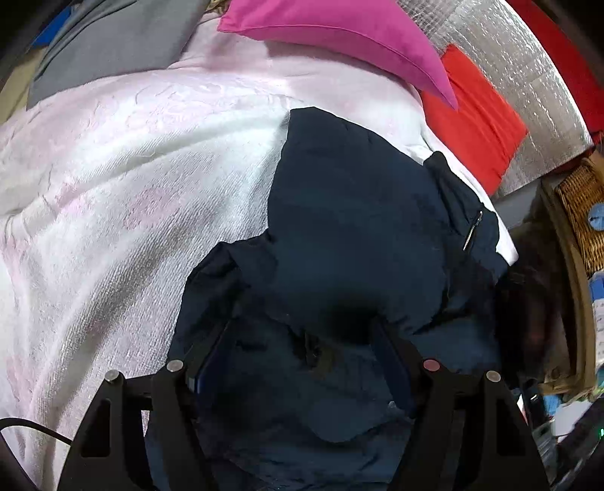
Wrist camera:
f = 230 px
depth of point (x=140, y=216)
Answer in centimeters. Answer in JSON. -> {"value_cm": 12.1}
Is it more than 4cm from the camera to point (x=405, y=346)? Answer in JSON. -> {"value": true}
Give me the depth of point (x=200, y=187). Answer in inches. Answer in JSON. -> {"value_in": 5.7}
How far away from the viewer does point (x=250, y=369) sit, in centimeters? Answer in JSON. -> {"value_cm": 11.5}
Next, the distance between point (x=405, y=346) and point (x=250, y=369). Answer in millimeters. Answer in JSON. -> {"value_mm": 81}
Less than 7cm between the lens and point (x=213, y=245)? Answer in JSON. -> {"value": false}
